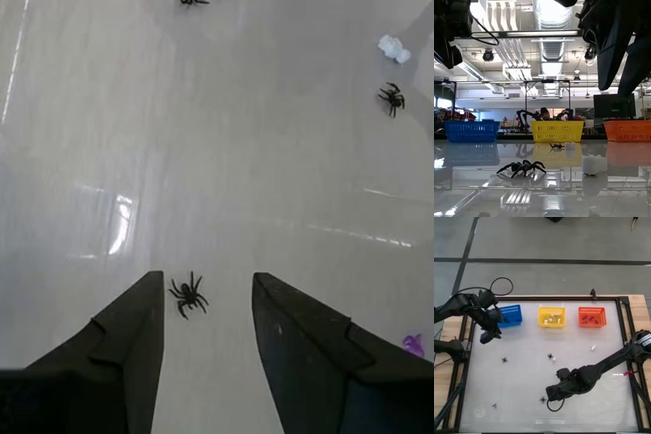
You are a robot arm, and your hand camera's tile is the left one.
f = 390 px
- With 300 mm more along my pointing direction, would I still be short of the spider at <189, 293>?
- no
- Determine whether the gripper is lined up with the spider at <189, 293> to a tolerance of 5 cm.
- no
